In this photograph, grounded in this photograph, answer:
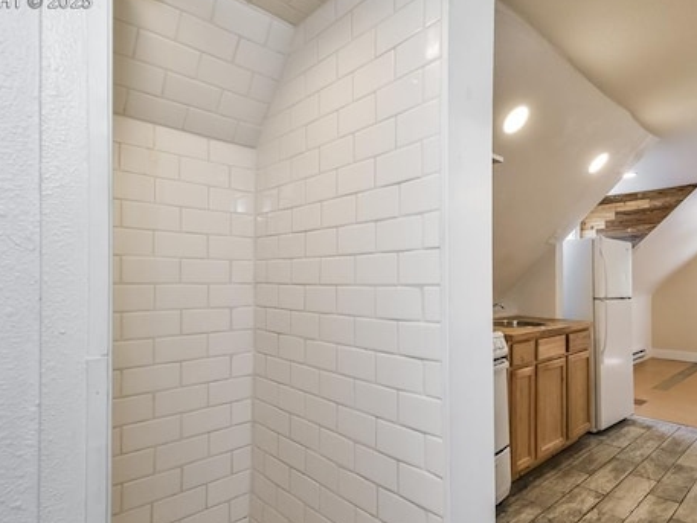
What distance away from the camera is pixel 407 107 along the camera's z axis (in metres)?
1.20

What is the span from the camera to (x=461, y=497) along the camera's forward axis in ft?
3.42

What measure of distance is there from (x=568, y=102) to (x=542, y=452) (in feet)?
7.37

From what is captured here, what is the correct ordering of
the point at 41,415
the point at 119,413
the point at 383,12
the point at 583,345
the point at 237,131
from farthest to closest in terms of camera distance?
the point at 583,345 > the point at 237,131 > the point at 119,413 > the point at 383,12 > the point at 41,415

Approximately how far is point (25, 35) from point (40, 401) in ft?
1.41

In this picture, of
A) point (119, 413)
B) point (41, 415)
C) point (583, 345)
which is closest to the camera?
point (41, 415)

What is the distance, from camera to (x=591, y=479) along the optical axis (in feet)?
7.92

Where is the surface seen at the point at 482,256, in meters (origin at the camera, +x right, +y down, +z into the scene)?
(0.40, -0.01, 1.15)

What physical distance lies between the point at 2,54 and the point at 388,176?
90cm

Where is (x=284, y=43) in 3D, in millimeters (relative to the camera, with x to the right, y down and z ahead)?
(-246, -883, 1727)

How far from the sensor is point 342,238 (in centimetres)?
142

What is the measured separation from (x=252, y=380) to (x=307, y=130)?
3.70 ft

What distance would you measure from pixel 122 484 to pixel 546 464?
102 inches

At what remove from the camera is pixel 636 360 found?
225 inches

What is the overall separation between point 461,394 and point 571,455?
2.44 m

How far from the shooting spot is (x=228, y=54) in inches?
65.9

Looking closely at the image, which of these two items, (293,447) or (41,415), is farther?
(293,447)

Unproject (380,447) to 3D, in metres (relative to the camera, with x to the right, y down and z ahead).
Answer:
(0.11, 0.58, 1.22)

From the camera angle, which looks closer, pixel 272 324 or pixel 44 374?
pixel 44 374

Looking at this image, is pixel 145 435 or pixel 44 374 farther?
pixel 145 435

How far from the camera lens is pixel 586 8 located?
64.3 inches

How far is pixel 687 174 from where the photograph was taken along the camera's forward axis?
3.64 metres

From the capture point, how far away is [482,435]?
1.11 m
